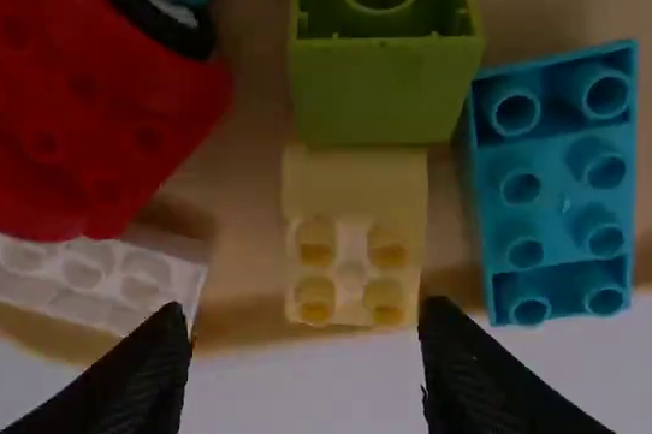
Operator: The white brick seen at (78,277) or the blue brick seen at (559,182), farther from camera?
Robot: the white brick
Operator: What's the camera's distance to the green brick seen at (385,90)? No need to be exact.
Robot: about 9 cm
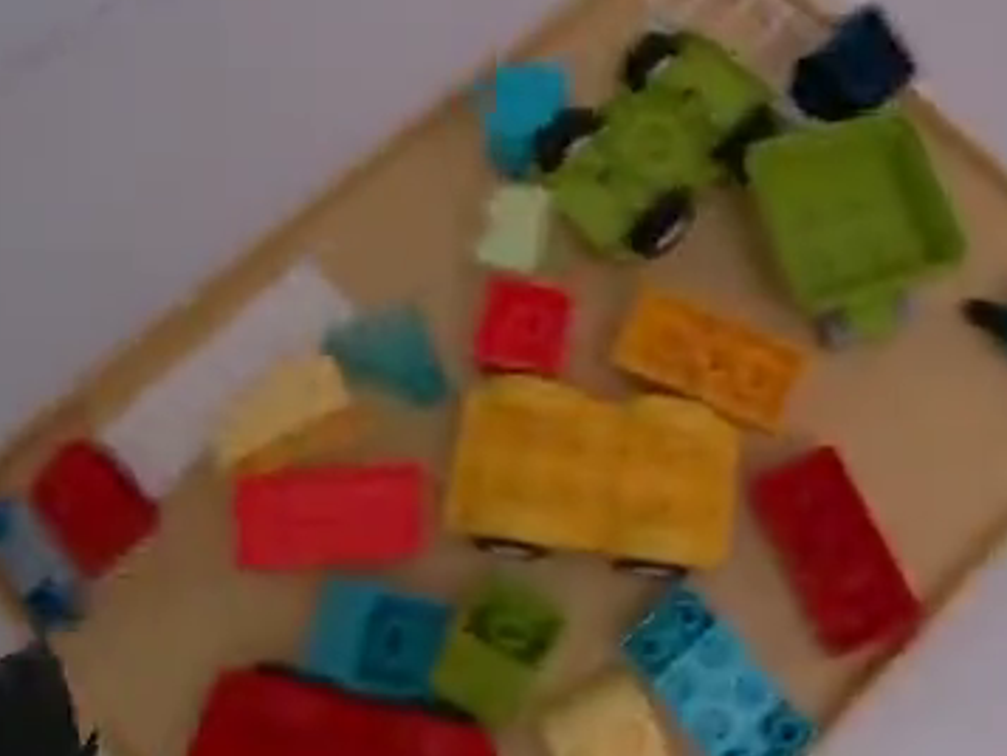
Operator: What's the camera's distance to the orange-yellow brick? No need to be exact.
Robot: about 39 cm
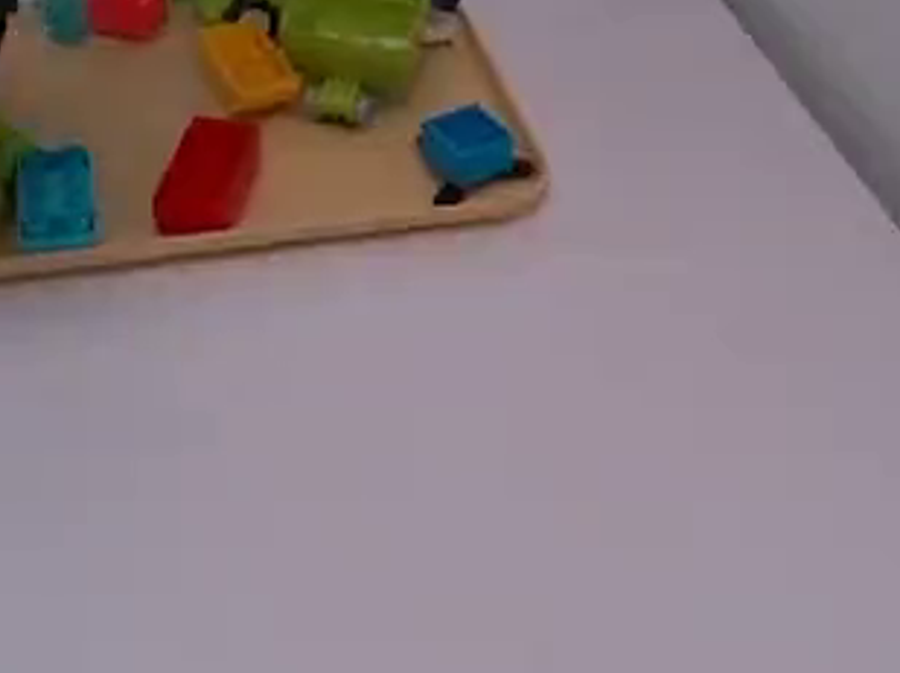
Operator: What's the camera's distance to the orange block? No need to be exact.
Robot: about 57 cm
